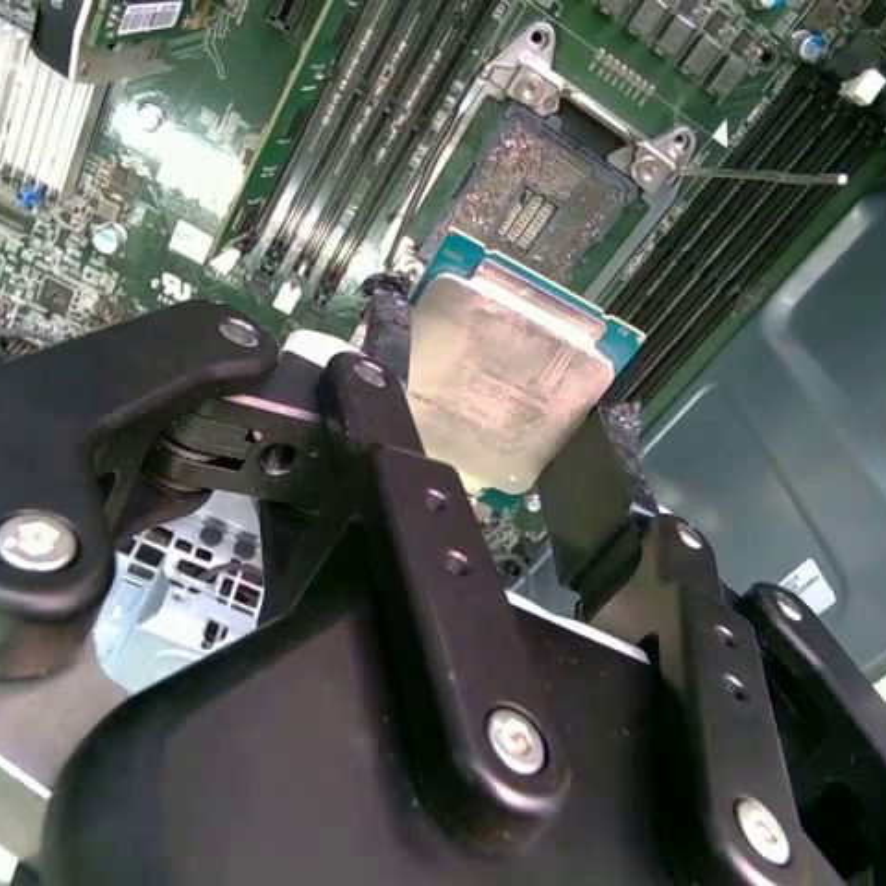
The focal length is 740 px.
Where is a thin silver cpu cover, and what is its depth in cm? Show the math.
Location: (508, 370)
Edge pixels: (416, 314), (570, 432)
Apparent size = sqrt((570 - 416)^2 + (432 - 314)^2) = 194 px
Real size ≈ 4.1 cm
Depth = focal length * real size / apparent size = 740 * 4.1 / 194 = 15.6 cm
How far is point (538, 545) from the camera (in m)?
0.330
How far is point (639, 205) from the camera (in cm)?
24.4
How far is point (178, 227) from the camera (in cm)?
25.3
